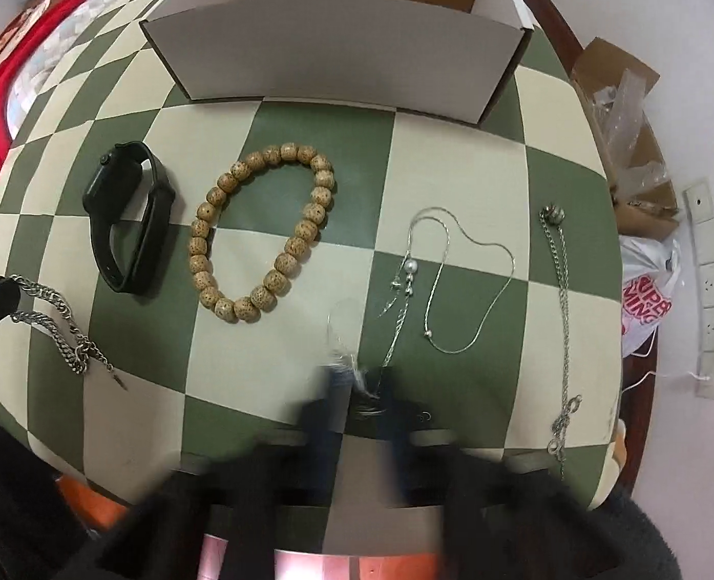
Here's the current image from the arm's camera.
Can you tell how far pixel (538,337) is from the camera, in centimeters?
Approximately 13.0 centimeters
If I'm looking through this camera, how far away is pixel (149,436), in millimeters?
Approximately 122 millimeters
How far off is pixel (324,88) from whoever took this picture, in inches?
Approximately 5.5 inches
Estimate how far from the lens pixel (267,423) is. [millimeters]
Approximately 124 millimeters
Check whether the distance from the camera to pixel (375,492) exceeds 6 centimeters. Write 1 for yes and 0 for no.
1
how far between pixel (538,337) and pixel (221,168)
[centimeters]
Approximately 17.7 centimeters
